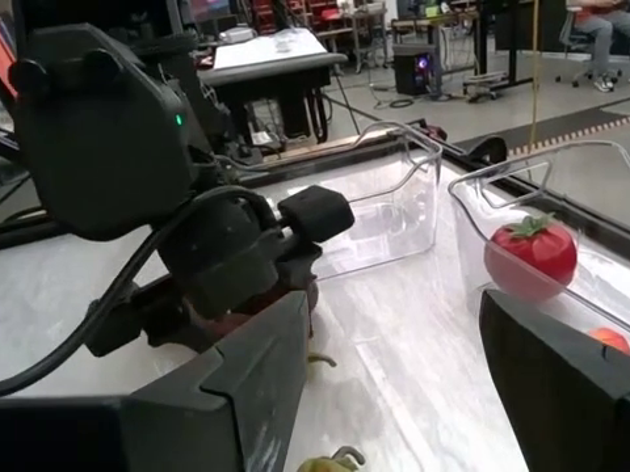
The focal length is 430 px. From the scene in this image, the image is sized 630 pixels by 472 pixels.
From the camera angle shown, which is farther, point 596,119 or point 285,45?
point 596,119

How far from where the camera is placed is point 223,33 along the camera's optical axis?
52.94 inches

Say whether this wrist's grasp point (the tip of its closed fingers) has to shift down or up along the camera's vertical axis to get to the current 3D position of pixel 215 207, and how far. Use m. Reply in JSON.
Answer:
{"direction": "up", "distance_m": 0.033}

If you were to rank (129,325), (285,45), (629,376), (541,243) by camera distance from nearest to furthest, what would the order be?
(629,376) → (129,325) → (541,243) → (285,45)

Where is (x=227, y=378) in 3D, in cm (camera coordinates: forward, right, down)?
(6.6, -1.3, 2.1)

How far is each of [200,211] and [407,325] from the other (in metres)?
0.225

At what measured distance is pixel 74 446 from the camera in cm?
4.0

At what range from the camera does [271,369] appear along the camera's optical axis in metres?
0.076

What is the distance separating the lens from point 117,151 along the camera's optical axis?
7.12 inches

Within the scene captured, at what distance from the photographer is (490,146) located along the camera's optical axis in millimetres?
658

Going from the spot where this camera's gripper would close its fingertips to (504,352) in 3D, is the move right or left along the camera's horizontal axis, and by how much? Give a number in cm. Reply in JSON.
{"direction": "right", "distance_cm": 2.1}

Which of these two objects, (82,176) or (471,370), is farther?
(471,370)

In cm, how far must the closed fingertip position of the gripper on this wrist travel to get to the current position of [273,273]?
13.6

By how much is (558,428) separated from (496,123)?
3814 millimetres

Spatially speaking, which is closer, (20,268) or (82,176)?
(82,176)

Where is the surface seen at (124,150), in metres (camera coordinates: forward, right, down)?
(0.181, -0.077, -0.035)

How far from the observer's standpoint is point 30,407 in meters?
0.039

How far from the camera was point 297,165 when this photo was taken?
28.81 inches

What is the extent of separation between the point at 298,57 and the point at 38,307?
2.562ft

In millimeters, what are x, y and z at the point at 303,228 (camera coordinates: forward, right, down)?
(299, -7, -5)

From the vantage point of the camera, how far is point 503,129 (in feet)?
10.901

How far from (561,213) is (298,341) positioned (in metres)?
0.454

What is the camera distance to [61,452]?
4.0 centimetres

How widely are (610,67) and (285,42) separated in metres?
4.389

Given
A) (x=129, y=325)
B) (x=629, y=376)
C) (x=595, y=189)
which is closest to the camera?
(x=629, y=376)

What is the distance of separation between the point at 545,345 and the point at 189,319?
23.9 centimetres

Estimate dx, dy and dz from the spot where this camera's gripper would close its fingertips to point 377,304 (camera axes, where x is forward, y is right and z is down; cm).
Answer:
(29.3, 3.9, 4.6)
